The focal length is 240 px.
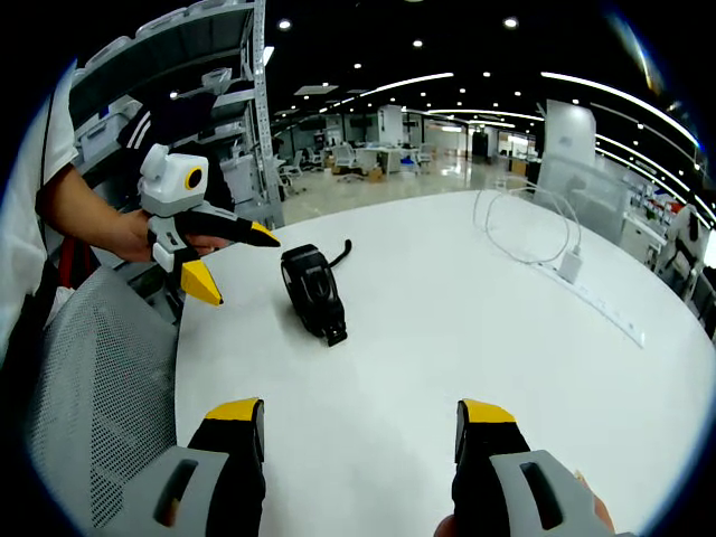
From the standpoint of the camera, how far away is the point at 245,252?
45.6 cm

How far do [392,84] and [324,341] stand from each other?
18.369 feet

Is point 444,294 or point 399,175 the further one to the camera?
point 399,175

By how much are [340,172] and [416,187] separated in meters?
1.651

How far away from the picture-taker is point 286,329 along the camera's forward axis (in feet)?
0.882

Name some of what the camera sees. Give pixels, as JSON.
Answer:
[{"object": "grey mesh chair", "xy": [101, 368]}]

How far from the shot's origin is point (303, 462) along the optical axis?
143mm

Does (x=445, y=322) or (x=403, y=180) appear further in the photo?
(x=403, y=180)

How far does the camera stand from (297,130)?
457.1 centimetres

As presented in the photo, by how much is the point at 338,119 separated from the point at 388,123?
1225 mm

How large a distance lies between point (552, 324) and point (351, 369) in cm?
27.2

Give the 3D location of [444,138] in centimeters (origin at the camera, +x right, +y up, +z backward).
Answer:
(197.4, 347.3, -460.2)

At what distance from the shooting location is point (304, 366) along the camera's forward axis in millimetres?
225

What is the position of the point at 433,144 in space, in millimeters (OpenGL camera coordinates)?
(1679, 3256, -4660)

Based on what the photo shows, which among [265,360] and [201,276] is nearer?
[201,276]

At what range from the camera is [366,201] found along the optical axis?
9.754 ft

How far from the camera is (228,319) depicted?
0.291m

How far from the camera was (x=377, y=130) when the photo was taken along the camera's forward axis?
4887 mm
